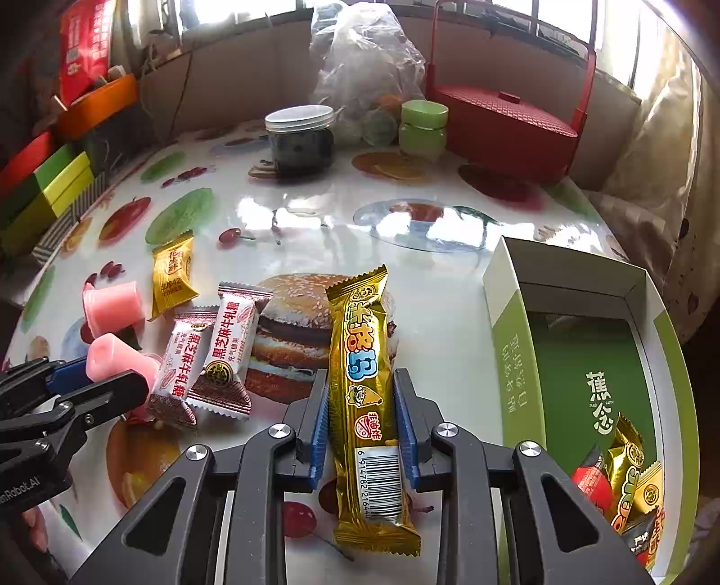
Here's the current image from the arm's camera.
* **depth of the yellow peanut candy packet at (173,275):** 14.9 centimetres
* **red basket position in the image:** (504,122)
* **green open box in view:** yes
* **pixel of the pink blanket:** not in frame
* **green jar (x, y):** (423,124)
